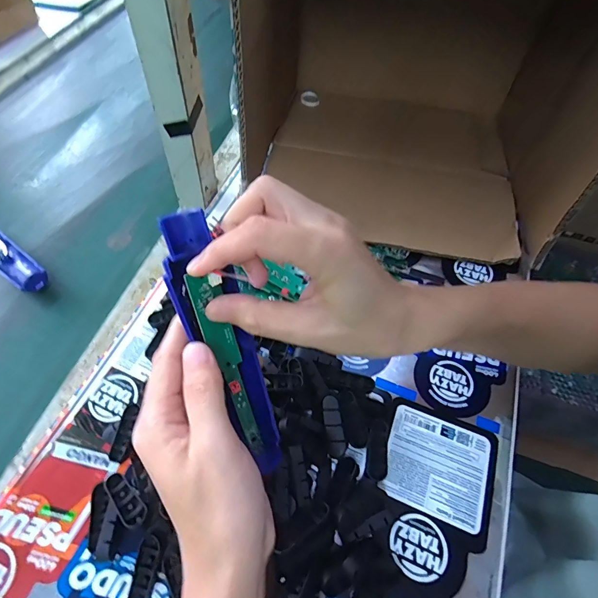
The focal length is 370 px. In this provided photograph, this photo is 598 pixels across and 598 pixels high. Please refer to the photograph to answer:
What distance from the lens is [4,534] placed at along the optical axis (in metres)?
0.28

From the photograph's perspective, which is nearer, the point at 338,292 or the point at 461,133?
the point at 338,292

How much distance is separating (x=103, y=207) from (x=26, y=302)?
0.15 metres

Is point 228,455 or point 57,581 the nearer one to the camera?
point 228,455

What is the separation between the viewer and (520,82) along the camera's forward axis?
54.1 cm

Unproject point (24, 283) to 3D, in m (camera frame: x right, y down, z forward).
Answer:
(-0.306, -0.017, 0.404)

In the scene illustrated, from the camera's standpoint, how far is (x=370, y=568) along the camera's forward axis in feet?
0.88

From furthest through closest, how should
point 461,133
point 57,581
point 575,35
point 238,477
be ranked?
point 461,133
point 575,35
point 57,581
point 238,477

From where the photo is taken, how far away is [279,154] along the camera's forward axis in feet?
1.85

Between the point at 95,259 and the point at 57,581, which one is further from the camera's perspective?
the point at 95,259

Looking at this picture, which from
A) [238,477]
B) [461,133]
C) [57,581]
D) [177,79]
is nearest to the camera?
[238,477]

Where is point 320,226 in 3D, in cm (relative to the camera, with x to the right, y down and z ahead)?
(1.1, -3.8, 19.7)

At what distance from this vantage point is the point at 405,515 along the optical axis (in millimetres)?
309

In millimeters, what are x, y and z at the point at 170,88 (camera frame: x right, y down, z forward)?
(-124, -202, 350)

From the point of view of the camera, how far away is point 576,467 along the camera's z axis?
81.9 cm

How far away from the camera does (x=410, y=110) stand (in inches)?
25.91

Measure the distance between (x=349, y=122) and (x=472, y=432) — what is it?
58.0cm

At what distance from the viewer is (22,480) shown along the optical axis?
0.979 feet

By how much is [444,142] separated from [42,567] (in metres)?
0.78

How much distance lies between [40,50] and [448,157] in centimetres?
81.1

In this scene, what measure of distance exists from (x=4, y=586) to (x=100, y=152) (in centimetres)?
52.1

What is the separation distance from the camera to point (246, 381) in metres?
0.25

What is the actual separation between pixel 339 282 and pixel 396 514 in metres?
0.22
